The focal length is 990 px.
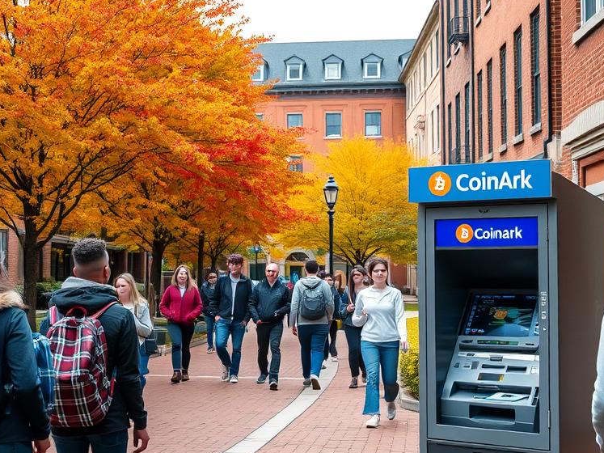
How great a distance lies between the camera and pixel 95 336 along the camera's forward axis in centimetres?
496

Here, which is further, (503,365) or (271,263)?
(271,263)

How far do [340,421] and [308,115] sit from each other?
65.3 meters

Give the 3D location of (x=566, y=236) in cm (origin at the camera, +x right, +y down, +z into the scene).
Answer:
(153, 6, 584)

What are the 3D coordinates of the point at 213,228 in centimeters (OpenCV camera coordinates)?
(-226, 5, 2518)

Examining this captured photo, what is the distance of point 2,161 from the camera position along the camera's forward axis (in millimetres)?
14601

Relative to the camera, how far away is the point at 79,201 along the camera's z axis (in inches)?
669

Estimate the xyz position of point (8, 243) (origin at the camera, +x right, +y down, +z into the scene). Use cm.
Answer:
(-1150, 66, 3809)

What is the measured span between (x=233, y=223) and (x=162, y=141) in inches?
384

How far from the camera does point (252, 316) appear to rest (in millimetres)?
15207

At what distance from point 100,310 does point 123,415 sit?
23.0 inches

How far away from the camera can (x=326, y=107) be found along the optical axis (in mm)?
75990

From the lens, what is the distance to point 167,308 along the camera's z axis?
600 inches

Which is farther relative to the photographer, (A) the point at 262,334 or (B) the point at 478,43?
(B) the point at 478,43

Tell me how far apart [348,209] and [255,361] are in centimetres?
2701

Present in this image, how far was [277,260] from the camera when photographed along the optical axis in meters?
73.3

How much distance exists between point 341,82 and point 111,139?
208 feet

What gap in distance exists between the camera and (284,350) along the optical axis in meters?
23.0

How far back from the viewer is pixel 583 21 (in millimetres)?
13156

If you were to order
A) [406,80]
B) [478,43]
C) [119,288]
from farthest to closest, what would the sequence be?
1. [406,80]
2. [478,43]
3. [119,288]

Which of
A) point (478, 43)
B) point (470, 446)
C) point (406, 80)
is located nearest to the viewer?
point (470, 446)

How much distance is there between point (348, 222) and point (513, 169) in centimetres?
4027

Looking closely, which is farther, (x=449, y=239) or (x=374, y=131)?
(x=374, y=131)
